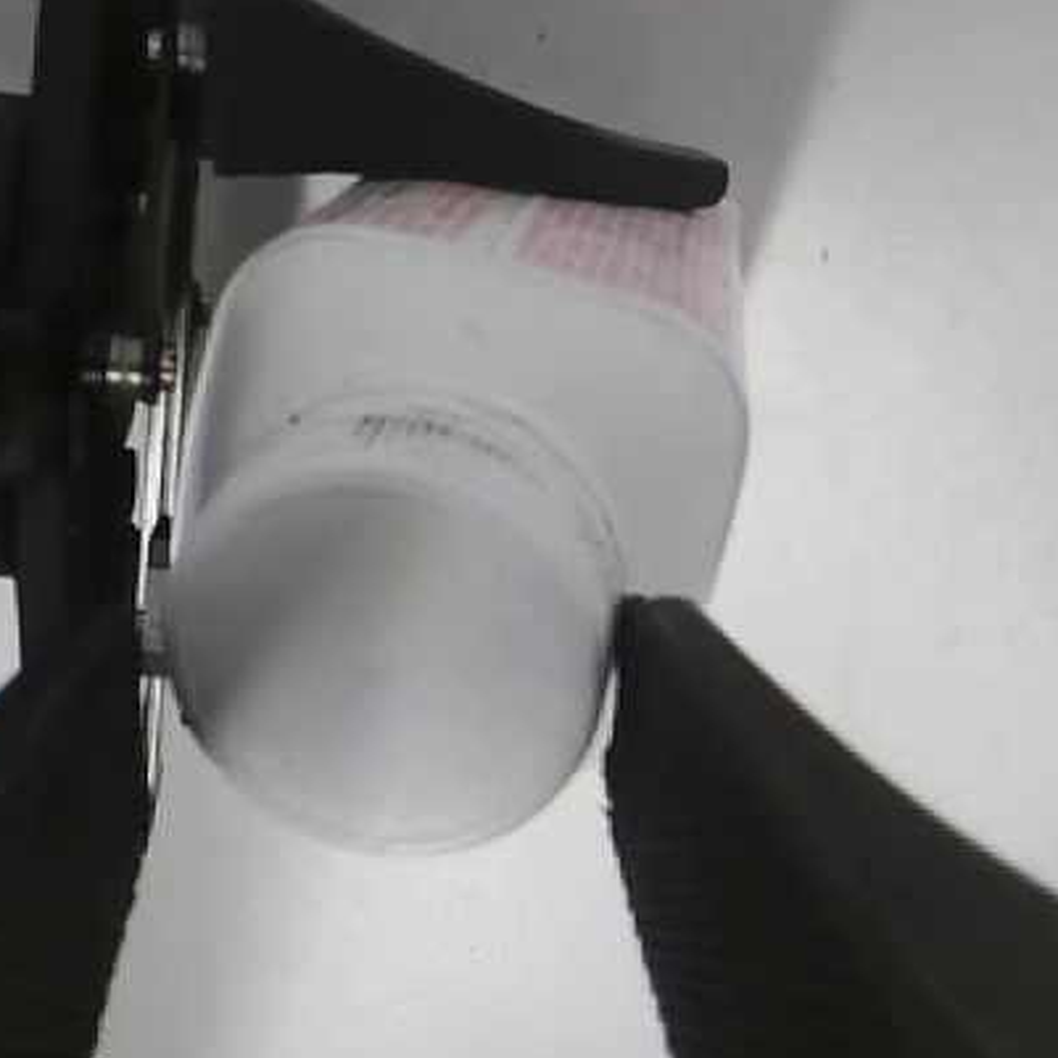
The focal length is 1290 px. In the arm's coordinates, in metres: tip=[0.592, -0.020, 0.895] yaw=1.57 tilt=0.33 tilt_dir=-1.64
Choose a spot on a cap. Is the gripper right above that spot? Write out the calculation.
Cap: pixel (386, 666)
Where the gripper would land: (378, 699)
Error right in the image ≈ 0.003 m
Error up in the image ≈ 0.009 m
Image right, in the arm's axes = (cos(yaw), sin(yaw)) = (cos(1.57), sin(1.57)) = (0.001, 1.000)
Image up, in the arm's axes = (-sin(yaw), cos(yaw)) = (-1.000, 0.001)
Move = error right × image right + error up × image up = 0.003 × (0.001, 1.000) + 0.009 × (-1.000, 0.001) = (-0.009, 0.003) m
Goal = tip + move = (0.592, -0.020) + (-0.009, 0.003) = (0.583, -0.017) m
Length of the move = √((-0.009)² + 0.003²) = 0.009 m
Lined up (within 0.02 m)? 0.009 < 0.02, so yes
